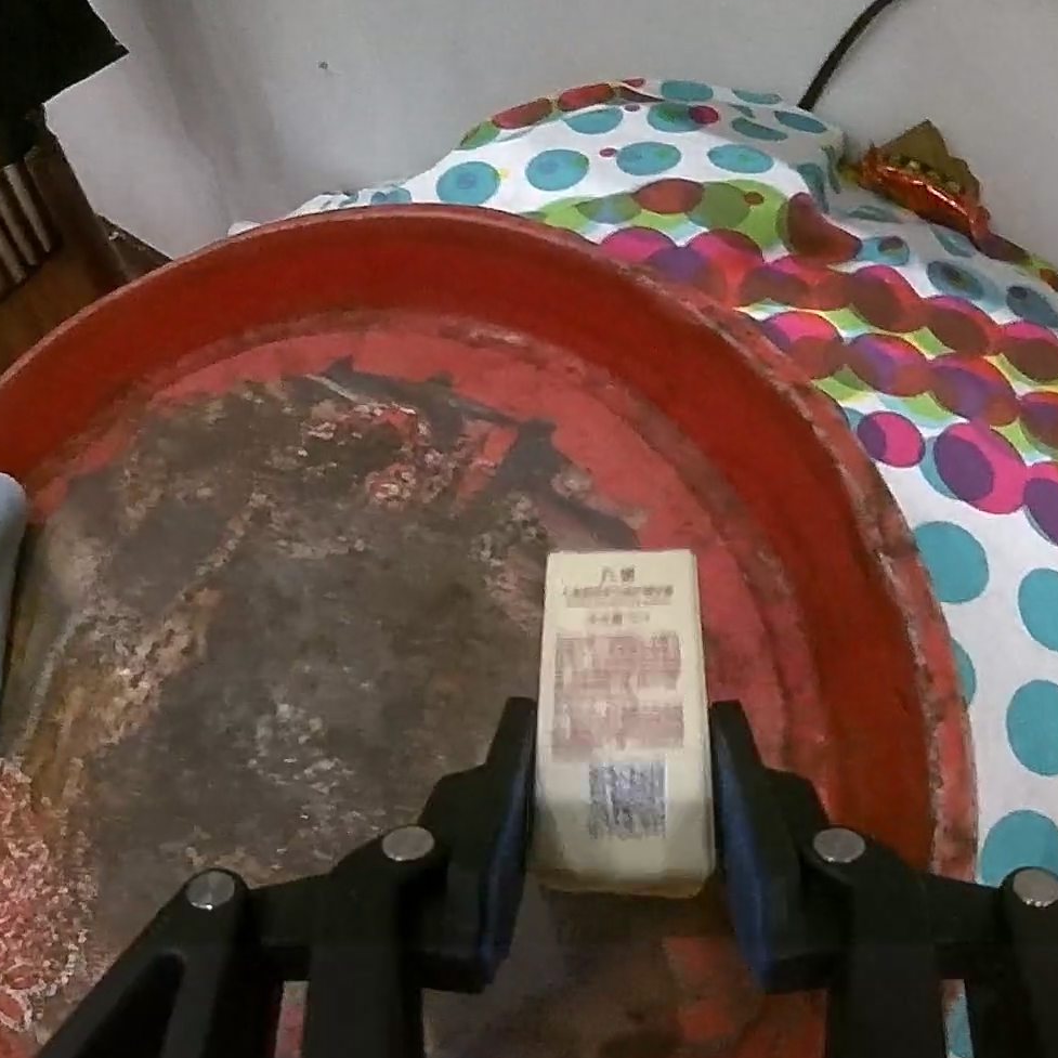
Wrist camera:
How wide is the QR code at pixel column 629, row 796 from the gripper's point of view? That'd be about 1.2 centimetres.
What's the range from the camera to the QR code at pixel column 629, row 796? About 10.3 centimetres from the camera.
